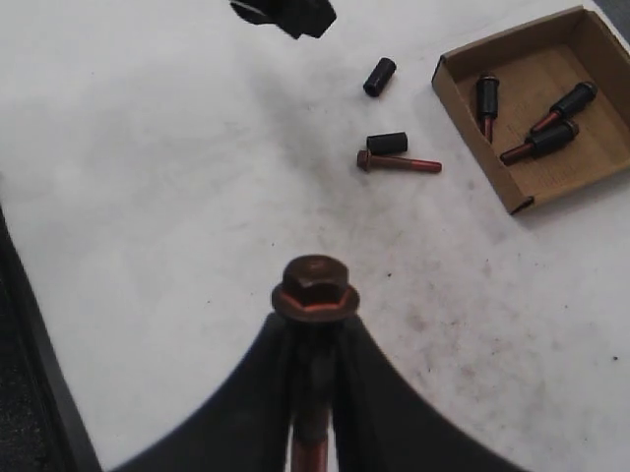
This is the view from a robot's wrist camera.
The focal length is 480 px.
### Which would the camera see as farther away: the bolt at pixel (315, 296) or point (108, 176)?
point (108, 176)

### How far from the camera would you say point (191, 265) is? In centimeters, please.
39.4 cm

### depth from camera for point (163, 140)
In centimeters, please.
43.4 cm

### So how far away from us is point (557, 284) in this picture? In centimeters, please.
39.3 cm

### the depth at point (484, 147)? In centimeters, please.
40.7 cm

### Work out how far point (535, 274) is from the camera's viewpoint. In centimeters, please.
39.6 cm

